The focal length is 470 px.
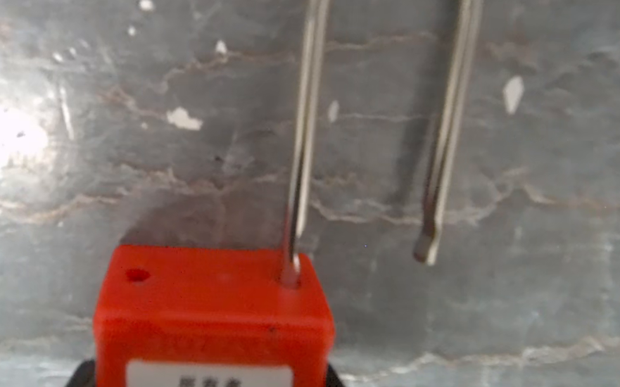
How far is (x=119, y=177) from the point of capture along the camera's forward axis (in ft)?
0.27

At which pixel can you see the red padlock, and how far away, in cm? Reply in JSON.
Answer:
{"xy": [212, 312], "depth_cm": 7.7}

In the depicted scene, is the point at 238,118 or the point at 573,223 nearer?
the point at 238,118

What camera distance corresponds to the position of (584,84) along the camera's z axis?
0.10 meters

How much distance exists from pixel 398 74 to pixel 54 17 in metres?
0.06

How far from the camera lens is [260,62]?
7.9cm

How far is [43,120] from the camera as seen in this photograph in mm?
74

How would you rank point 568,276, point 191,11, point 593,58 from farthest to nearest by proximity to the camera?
point 568,276 → point 593,58 → point 191,11

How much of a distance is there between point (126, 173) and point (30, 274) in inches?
1.14

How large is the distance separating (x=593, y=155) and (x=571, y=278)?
0.03m

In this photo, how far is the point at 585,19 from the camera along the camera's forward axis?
9.0cm

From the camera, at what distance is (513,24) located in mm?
87

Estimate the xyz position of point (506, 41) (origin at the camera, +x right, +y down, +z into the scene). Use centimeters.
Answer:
(3.3, -2.5, 8.8)

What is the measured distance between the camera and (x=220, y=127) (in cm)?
8.3

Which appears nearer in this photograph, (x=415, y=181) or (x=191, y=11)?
(x=191, y=11)

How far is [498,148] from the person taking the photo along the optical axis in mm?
99

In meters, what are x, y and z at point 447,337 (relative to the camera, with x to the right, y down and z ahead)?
(0.028, 0.028, 0.120)
